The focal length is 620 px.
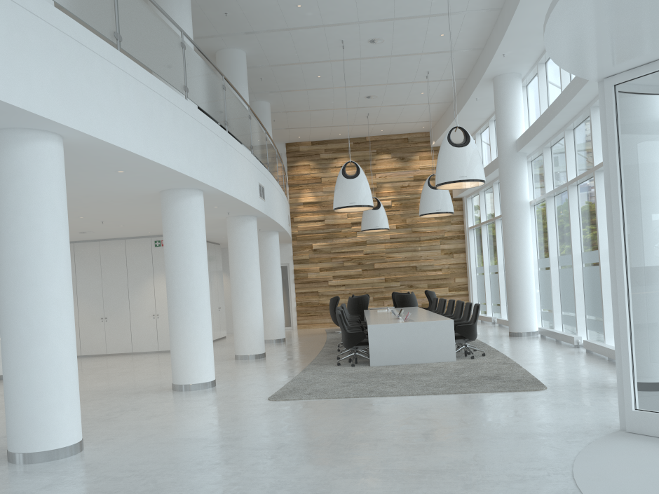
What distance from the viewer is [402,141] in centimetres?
2231

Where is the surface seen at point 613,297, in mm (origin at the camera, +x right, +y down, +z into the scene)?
(2537, 451, 5505)

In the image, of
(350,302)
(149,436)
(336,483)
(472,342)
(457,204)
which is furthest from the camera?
(457,204)

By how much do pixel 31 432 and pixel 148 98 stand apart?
4.04 metres

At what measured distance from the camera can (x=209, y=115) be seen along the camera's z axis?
10857 millimetres

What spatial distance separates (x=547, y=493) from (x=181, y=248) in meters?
6.88

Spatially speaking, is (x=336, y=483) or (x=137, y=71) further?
(x=137, y=71)

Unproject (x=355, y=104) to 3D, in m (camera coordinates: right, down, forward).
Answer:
(0.77, -4.13, 18.42)

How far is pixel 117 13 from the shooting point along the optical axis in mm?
7129

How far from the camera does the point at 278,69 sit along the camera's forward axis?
1515 cm

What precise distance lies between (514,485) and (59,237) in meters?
4.61

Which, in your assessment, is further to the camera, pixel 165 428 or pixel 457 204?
pixel 457 204

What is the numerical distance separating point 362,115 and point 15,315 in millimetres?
15209

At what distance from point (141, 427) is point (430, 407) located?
130 inches

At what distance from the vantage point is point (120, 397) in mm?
9211

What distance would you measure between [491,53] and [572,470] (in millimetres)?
11132

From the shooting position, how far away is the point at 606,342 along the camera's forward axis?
10407 millimetres

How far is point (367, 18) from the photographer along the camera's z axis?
12596mm

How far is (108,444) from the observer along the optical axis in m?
6.22

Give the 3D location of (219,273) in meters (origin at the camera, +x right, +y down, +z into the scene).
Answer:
(-3.57, 0.87, 20.14)

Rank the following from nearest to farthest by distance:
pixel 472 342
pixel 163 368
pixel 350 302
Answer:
pixel 163 368, pixel 472 342, pixel 350 302

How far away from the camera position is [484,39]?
1404 cm
